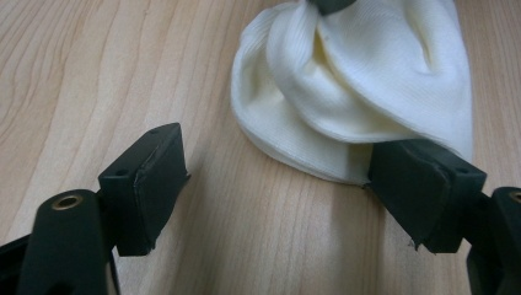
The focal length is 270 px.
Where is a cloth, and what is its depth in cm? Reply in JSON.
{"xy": [352, 76], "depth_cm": 6.9}
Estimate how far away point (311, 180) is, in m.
0.105
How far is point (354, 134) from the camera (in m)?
0.076
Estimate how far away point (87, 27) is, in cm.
13.4
